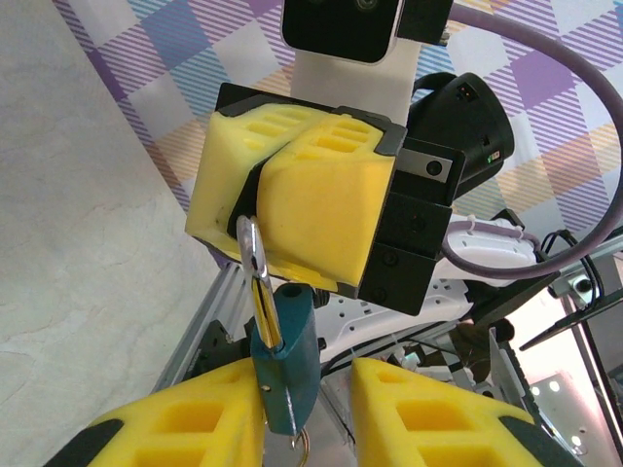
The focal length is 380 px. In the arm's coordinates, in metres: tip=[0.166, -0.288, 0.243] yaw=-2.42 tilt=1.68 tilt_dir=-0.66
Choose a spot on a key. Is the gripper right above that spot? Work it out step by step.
Key: at (289, 355)
Going straight down, the gripper lands: left of the image
Gap right in the image ~ -0.013 m (as if seen from straight overhead; perspective puts the point's pixel right of the landing spot)
Gap up in the image ~ -0.011 m
Image right, in the arm's axes = (cos(yaw), sin(yaw)) = (cos(-2.42), sin(-2.42)) = (-0.751, -0.661)
Image up, in the arm's axes = (-sin(yaw), cos(yaw)) = (0.661, -0.751)
Move = gap right * image right + gap up * image up = -0.013 * (-0.751, -0.661) + (-0.011) * (0.661, -0.751) = (0.002, 0.017) m
Goal = tip + move = (0.166, -0.288) + (0.002, 0.017) = (0.168, -0.271) m
Distance to move = sqrt(0.002**2 + 0.017**2) = 0.017 m
Lined up (within 0.02 m)? 0.017 < 0.02, so yes
